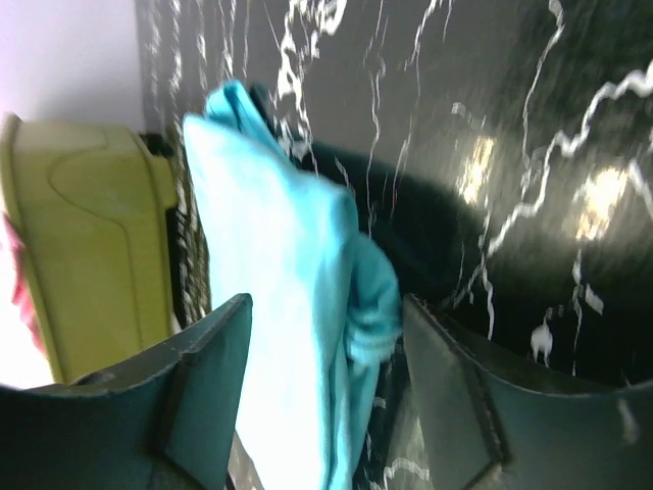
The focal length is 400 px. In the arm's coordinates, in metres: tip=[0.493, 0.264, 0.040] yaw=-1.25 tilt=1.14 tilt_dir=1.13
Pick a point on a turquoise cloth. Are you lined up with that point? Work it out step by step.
Turquoise cloth: pixel (287, 244)
Spot straight below the gripper: (325, 301)
Gap right in the image ≈ -0.027 m
Gap up in the image ≈ 0.017 m
Image right, in the arm's axes = (cos(yaw), sin(yaw)) = (cos(-1.25), sin(-1.25)) = (0.315, -0.949)
Image up, in the arm's axes = (-sin(yaw), cos(yaw)) = (0.949, 0.315)
Move = gap right × image right + gap up × image up = -0.027 × (0.315, -0.949) + 0.017 × (0.949, 0.315) = (0.008, 0.031) m
Target = tip + move = (0.493, 0.264) + (0.008, 0.031) = (0.501, 0.295) m
Length of the move = √(0.008² + 0.031²) = 0.032 m
Lined up (within 0.02 m)? 0.032 ≥ 0.02, so no
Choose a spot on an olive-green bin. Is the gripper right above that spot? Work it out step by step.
Olive-green bin: pixel (89, 196)
Spot straight below the gripper: (325, 301)
Gap right in the image ≈ -0.399 m
Gap up in the image ≈ 0.022 m
Image right, in the arm's axes = (cos(yaw), sin(yaw)) = (cos(-1.25), sin(-1.25)) = (0.315, -0.949)
Image up, in the arm's axes = (-sin(yaw), cos(yaw)) = (0.949, 0.315)
Move = gap right × image right + gap up × image up = -0.399 × (0.315, -0.949) + 0.022 × (0.949, 0.315) = (-0.105, 0.386) m
Target = tip + move = (0.493, 0.264) + (-0.105, 0.386) = (0.388, 0.650) m
Length of the move = √((-0.105)² + 0.386²) = 0.400 m
Lined up (within 0.02 m)? 0.400 ≥ 0.02, so no
